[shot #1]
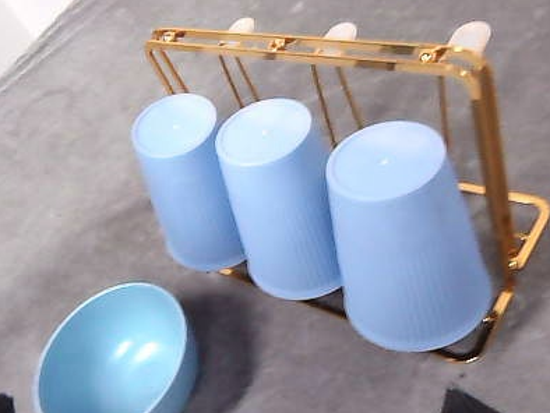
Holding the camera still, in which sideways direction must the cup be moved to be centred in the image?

left

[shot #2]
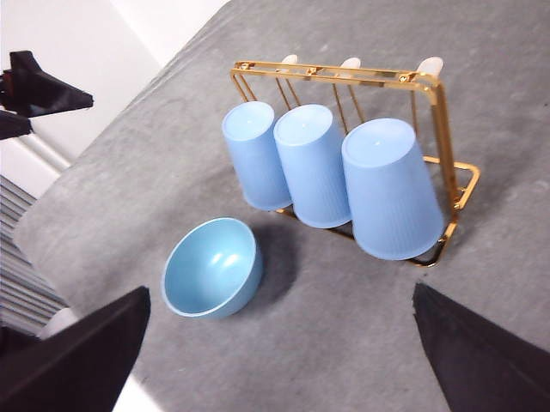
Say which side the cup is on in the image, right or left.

right

